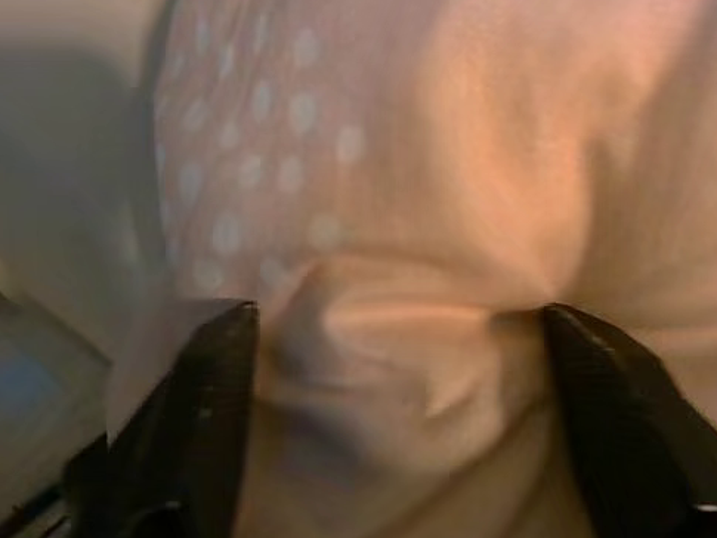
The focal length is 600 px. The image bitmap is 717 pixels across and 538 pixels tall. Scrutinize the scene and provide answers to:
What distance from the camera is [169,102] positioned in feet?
0.43

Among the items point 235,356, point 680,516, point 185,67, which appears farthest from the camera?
point 185,67

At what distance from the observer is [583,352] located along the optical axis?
0.299 feet

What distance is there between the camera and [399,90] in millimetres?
87

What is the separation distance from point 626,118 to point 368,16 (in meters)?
0.04

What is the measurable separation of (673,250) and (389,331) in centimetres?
4.5

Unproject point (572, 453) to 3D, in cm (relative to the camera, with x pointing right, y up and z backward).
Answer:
(3.3, -2.8, -9.4)

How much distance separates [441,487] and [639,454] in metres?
0.03

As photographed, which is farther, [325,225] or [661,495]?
[325,225]

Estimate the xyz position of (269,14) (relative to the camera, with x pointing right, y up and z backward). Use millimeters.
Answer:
(-16, 46, -106)

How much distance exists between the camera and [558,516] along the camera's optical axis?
0.305 feet

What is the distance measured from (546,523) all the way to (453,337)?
0.03 metres

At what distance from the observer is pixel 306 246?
0.331 ft

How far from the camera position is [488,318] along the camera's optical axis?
101 millimetres

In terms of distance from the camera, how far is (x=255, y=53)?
0.357 ft

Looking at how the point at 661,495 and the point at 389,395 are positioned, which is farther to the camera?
the point at 389,395

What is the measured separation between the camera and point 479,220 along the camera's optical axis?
0.299 ft

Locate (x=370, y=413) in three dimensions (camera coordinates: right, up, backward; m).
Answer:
(0.002, -0.023, -0.096)

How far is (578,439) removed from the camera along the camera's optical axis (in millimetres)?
93

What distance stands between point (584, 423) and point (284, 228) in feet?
0.18

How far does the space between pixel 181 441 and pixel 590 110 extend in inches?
2.80

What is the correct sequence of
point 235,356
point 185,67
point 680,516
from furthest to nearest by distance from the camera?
1. point 185,67
2. point 235,356
3. point 680,516

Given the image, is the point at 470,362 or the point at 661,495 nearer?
the point at 661,495
